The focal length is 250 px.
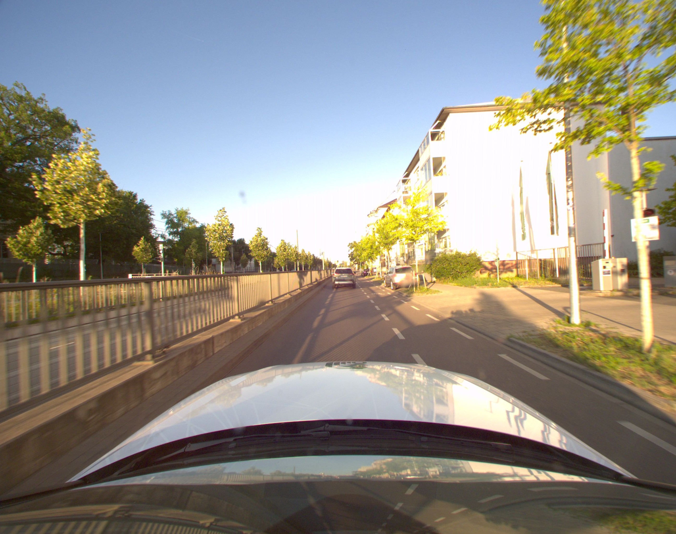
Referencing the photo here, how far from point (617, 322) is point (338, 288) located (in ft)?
49.0

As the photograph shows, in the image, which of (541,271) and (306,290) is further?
(541,271)

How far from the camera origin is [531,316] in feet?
22.1

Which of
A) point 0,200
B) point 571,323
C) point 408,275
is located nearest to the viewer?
point 571,323

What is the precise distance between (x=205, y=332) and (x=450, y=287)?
14.3 metres

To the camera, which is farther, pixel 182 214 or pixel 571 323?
pixel 182 214

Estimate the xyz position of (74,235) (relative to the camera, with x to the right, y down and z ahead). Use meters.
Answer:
(-33.27, -3.64, 31.35)

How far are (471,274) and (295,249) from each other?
121 ft

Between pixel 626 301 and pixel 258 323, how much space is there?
1081 cm

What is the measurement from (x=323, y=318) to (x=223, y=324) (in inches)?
133

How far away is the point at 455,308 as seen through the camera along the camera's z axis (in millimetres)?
9032

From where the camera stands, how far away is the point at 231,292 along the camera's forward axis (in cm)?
530

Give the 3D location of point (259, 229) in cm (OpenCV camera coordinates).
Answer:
(-950, -402, 2873)

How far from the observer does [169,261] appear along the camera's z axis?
77.7 m

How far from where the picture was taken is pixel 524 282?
14.8 m

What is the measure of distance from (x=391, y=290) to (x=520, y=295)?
8.32 m

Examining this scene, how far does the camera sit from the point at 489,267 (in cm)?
2019

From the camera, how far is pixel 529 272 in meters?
16.6

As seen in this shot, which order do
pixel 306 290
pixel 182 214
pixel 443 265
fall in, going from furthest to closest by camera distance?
pixel 182 214, pixel 443 265, pixel 306 290

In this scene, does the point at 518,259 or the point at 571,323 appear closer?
the point at 571,323

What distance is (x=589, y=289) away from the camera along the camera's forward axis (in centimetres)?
991

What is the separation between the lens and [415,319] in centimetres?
753

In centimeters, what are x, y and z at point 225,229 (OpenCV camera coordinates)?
(-876, -269, 1898)
